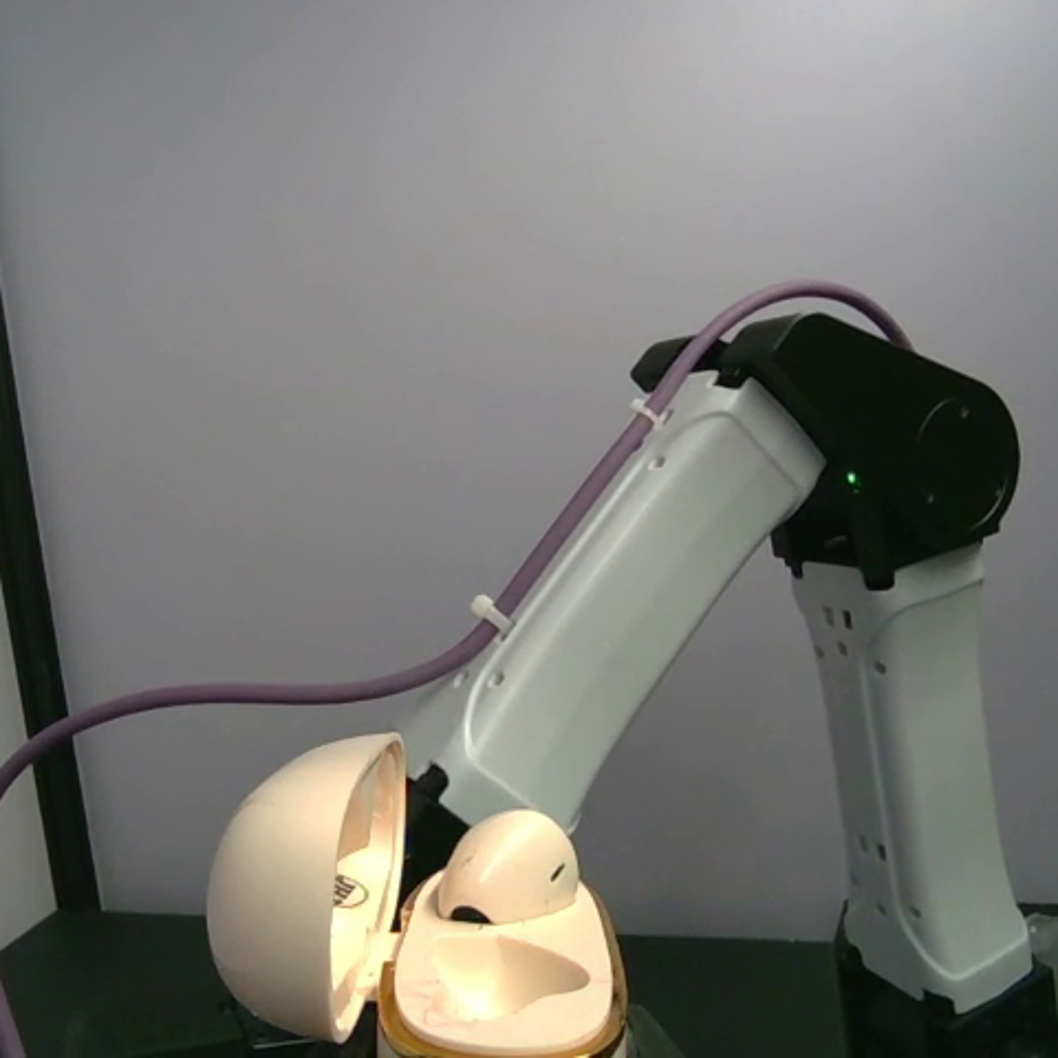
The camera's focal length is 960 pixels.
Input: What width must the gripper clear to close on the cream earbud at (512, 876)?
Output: 4.1 cm.
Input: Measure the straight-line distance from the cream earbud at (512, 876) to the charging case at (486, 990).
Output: 3.1 cm.
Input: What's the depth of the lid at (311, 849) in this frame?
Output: 27.3 cm.
